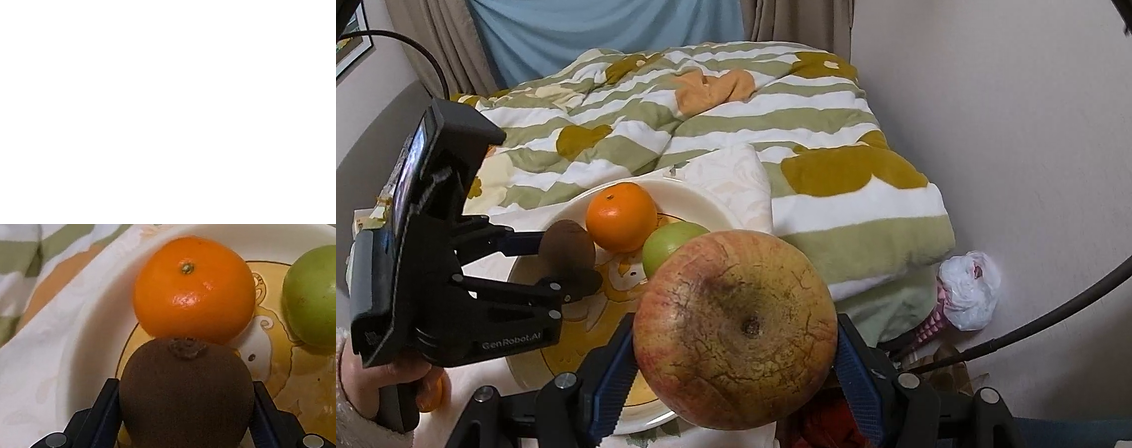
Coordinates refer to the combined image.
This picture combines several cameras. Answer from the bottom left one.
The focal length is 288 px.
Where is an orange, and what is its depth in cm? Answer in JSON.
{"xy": [194, 289], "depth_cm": 11.8}
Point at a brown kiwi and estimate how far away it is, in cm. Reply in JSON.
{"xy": [186, 396], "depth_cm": 9.0}
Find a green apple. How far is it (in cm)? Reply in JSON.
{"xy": [330, 296], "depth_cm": 11.3}
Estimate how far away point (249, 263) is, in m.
0.170
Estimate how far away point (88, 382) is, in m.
0.128
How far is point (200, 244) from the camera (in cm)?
12.7
